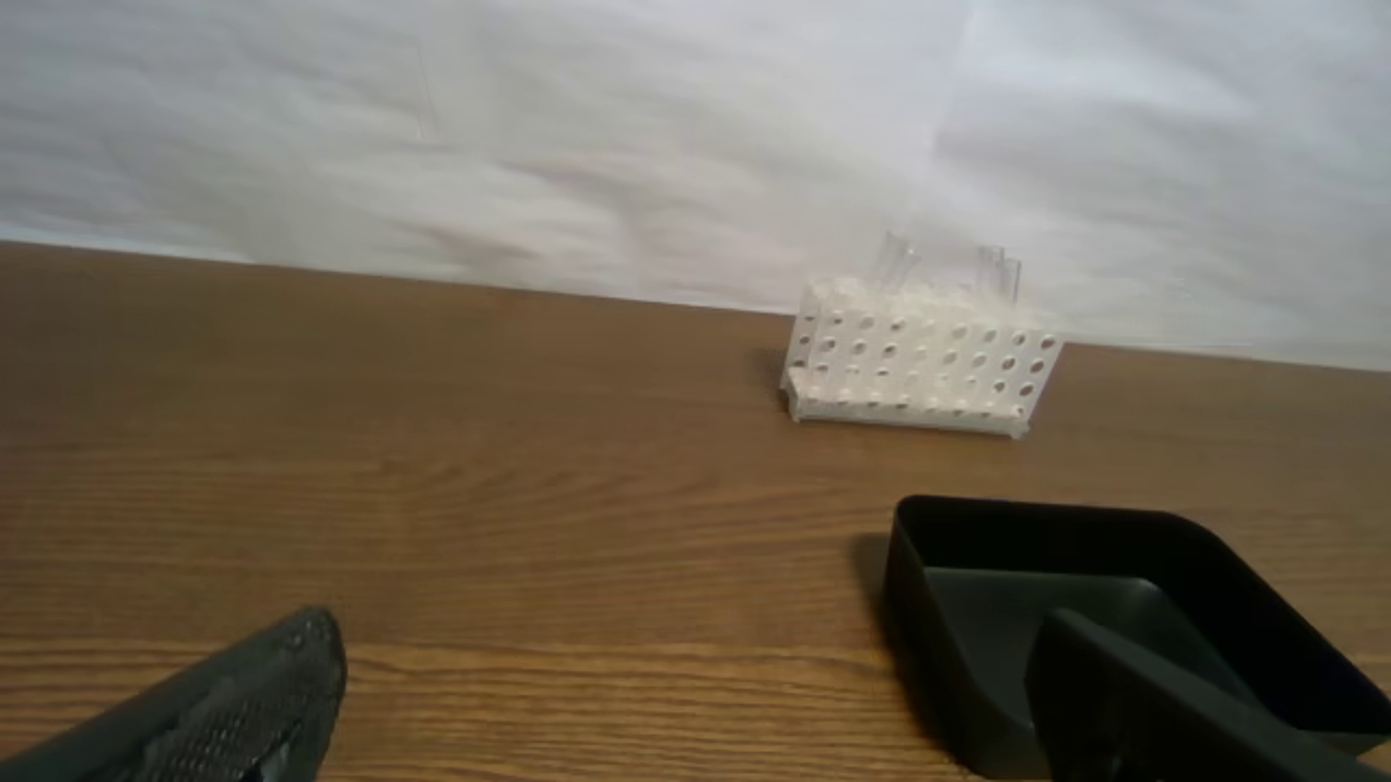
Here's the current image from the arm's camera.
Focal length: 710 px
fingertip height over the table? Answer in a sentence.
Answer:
The tool tip's height over the table is 7.0 in.
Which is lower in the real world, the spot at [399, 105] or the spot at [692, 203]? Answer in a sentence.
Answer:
The one that's lower is the spot at [692, 203].
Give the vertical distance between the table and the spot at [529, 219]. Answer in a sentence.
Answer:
The spot at [529, 219] is 2.5 in above the table.
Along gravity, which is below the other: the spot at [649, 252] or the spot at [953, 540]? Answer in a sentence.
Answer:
The one that's lower is the spot at [953, 540].
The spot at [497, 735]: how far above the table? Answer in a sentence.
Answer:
Measured up from the table, the spot at [497, 735] is at 0.0 in.
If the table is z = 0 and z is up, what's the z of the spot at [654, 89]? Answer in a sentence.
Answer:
Measured up from the table, the spot at [654, 89] is at 7.1 in.
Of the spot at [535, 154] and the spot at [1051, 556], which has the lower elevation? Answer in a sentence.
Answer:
Of the spot at [535, 154] and the spot at [1051, 556], the spot at [1051, 556] is lower.
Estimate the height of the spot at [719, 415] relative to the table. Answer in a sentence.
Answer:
The spot at [719, 415] is 0.0 in above the table.
